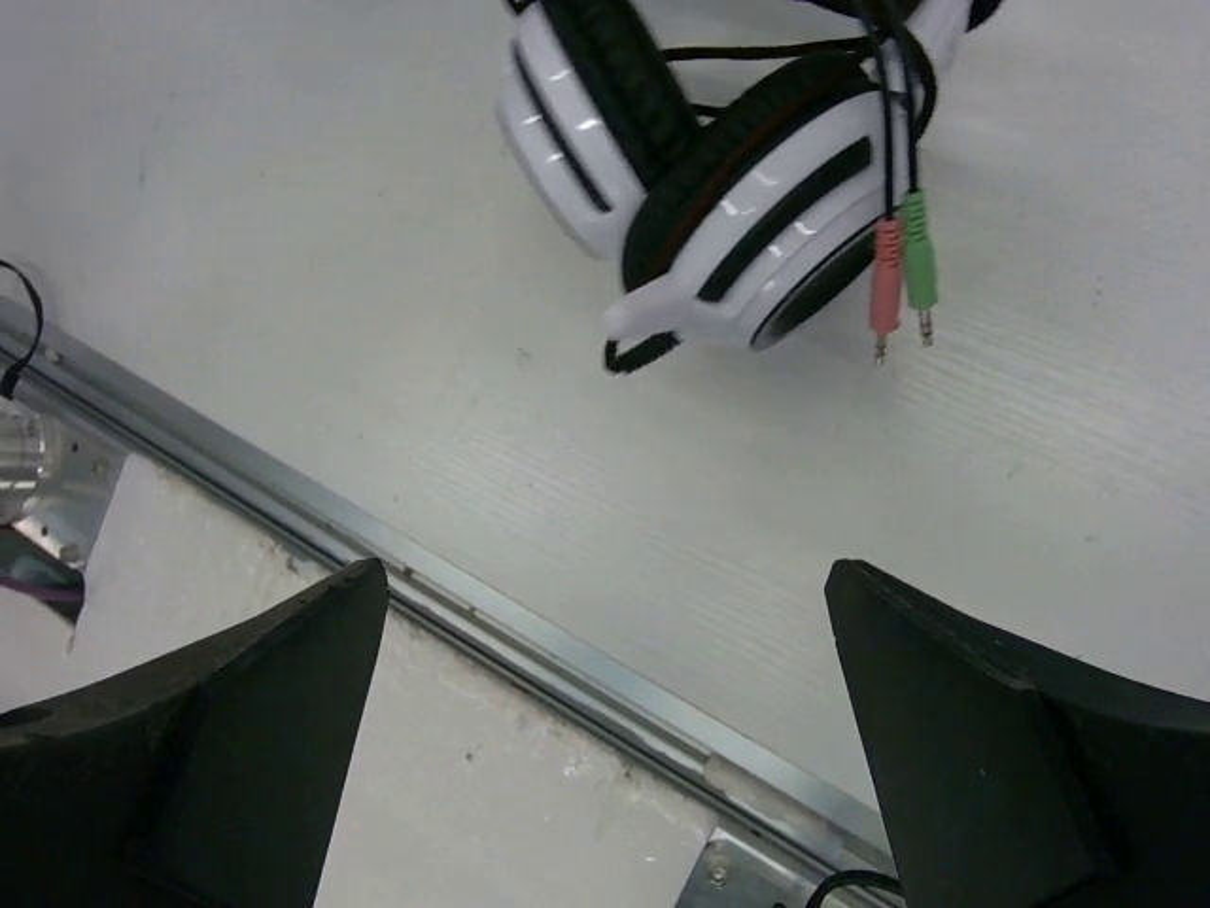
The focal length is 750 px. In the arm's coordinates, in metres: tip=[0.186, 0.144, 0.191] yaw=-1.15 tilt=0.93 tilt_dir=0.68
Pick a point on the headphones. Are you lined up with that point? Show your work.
Headphones: pixel (747, 180)
Spot straight below the gripper: (751, 526)
Offset right in the picture: about 0.021 m
Offset up in the picture: about 0.105 m
Picture right, in the arm's axes = (cos(yaw), sin(yaw)) = (cos(-1.15), sin(-1.15)) = (0.408, -0.913)
Picture up, in the arm's axes = (-sin(yaw), cos(yaw)) = (0.913, 0.408)
Move = offset right * picture right + offset up * picture up = 0.021 * (0.408, -0.913) + 0.105 * (0.913, 0.408) = (0.104, 0.024) m
Target = tip + move = (0.186, 0.144) + (0.104, 0.024) = (0.290, 0.168) m
Length of the move = sqrt(0.104^2 + 0.024^2) = 0.107 m
Lined up (within 0.02 m)? 0.107 >= 0.02, so no
